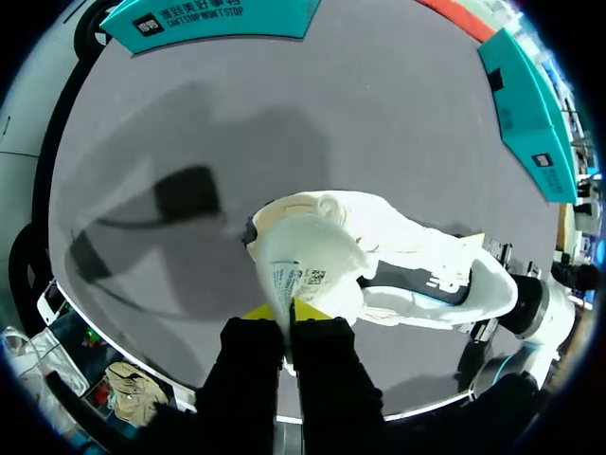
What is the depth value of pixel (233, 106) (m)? 0.204 meters
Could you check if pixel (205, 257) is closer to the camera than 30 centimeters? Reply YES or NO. YES
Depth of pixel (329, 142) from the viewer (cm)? 20.8 centimeters
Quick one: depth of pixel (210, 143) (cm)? 20.9 centimeters
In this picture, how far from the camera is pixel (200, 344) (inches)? 9.2 inches
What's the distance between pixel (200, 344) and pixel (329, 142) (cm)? 32.1 centimeters
